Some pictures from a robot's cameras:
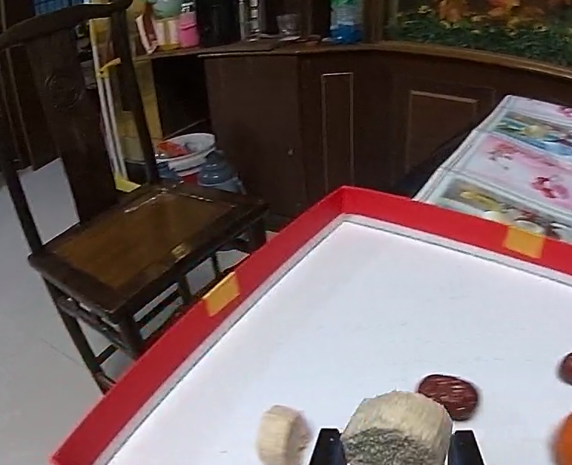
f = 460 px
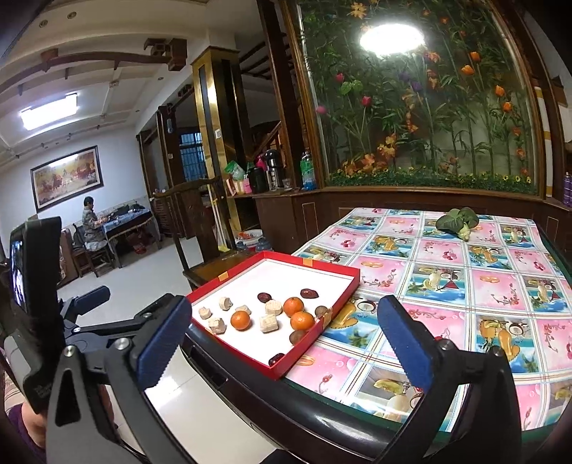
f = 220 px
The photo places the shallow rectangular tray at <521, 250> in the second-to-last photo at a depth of 269 millimetres.
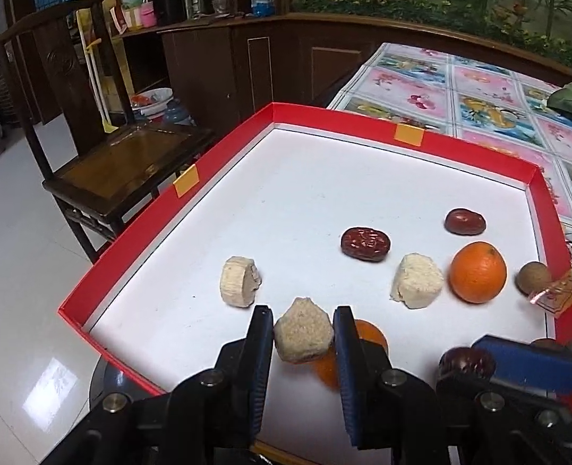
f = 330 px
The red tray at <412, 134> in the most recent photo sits 264 millimetres from the camera.
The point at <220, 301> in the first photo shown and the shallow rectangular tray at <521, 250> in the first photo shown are 191 millimetres apart.
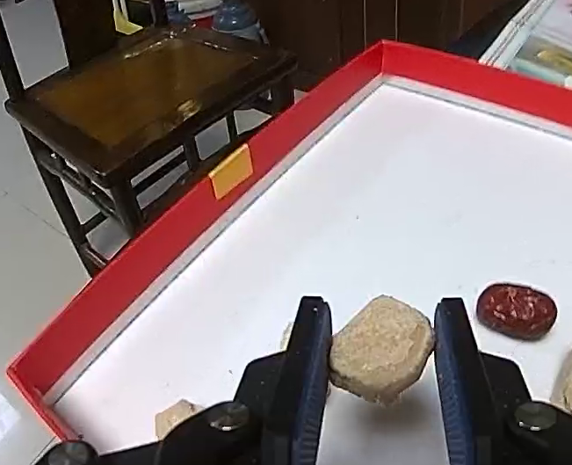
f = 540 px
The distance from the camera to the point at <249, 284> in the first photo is 264 millimetres.
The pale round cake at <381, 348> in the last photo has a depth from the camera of 125 millimetres.
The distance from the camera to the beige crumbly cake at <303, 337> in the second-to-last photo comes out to 111 millimetres.
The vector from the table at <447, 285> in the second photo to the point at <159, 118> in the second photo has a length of 4260 millimetres.
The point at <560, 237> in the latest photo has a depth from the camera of 213 millimetres.
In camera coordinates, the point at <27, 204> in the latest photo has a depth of 1480 millimetres.
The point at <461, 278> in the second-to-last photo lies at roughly 153 millimetres from the camera.
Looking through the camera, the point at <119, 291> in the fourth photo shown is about 199 millimetres away.
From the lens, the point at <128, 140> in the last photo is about 796 millimetres away.
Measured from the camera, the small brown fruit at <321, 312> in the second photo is 320 millimetres away.
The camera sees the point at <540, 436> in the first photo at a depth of 165 millimetres.
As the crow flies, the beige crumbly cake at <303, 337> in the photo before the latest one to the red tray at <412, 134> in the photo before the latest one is 223 millimetres.
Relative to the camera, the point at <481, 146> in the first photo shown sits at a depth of 476 millimetres.
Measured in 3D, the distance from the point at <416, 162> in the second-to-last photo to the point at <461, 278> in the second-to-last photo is 147 millimetres.
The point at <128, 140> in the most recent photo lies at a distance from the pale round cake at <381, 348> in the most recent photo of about 739 millimetres.
